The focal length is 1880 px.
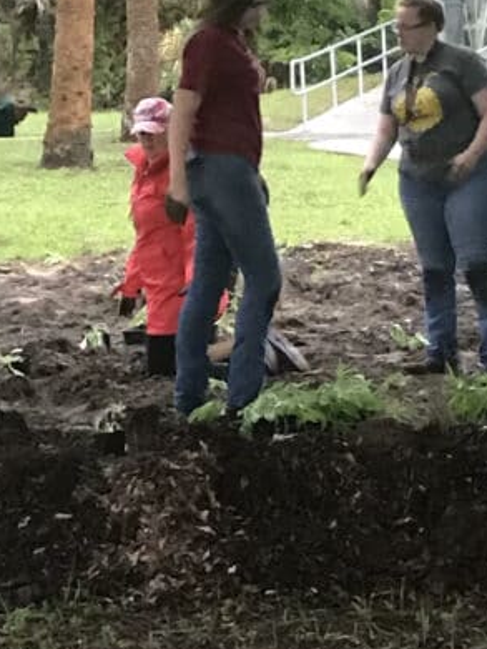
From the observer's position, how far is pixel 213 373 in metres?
7.95

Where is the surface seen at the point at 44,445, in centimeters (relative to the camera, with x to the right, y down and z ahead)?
(-66, 40, 621)

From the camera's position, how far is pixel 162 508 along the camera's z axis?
17.5ft

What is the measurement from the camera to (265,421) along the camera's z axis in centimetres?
585

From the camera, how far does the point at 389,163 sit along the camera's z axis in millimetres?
22426

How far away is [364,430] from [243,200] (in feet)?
3.51

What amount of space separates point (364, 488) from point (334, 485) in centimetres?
9

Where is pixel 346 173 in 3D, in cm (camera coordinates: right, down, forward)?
(115, -167, 2099)

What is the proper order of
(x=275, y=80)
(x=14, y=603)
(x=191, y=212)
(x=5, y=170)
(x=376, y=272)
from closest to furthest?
(x=14, y=603) < (x=191, y=212) < (x=376, y=272) < (x=5, y=170) < (x=275, y=80)

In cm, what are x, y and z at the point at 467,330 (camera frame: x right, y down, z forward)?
(114, 3, 958)

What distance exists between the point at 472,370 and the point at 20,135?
22.0 meters

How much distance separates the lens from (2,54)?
3923 centimetres

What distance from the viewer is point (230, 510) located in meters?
5.38

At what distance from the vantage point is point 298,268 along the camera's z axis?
1208 centimetres

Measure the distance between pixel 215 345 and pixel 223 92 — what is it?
216 cm

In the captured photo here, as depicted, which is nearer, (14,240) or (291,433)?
(291,433)

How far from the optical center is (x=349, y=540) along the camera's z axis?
5.33 meters

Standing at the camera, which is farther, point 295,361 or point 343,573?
point 295,361

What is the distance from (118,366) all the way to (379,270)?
3978 millimetres

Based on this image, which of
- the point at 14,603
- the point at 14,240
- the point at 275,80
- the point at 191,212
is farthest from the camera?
the point at 275,80

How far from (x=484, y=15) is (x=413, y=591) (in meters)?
31.7

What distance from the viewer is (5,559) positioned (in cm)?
533

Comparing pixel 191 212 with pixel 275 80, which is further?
pixel 275 80
